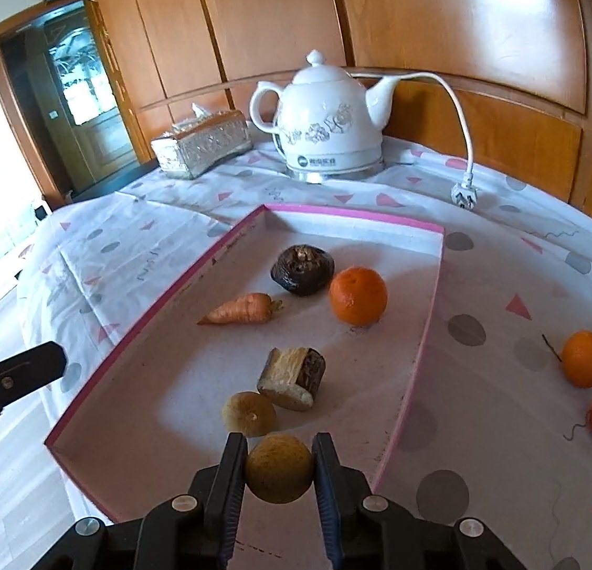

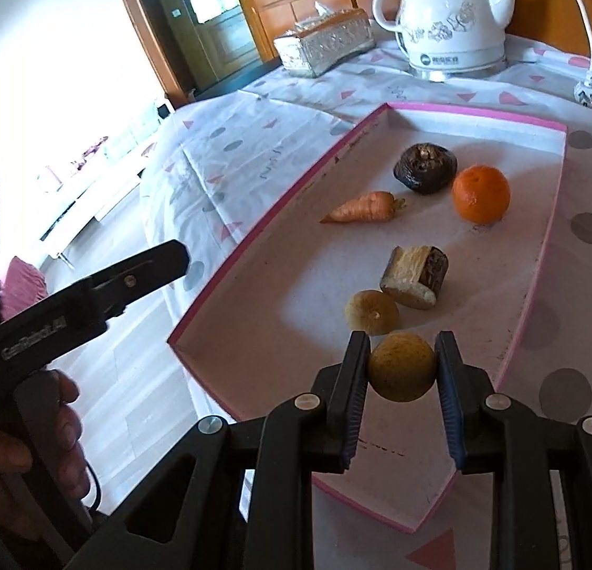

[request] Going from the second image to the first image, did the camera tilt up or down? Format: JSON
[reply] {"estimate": "up"}
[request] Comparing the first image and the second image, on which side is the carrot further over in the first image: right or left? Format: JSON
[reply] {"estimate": "left"}
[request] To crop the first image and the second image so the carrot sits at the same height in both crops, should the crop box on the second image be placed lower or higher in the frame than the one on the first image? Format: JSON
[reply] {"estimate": "higher"}
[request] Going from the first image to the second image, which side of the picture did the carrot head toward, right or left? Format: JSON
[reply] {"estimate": "right"}
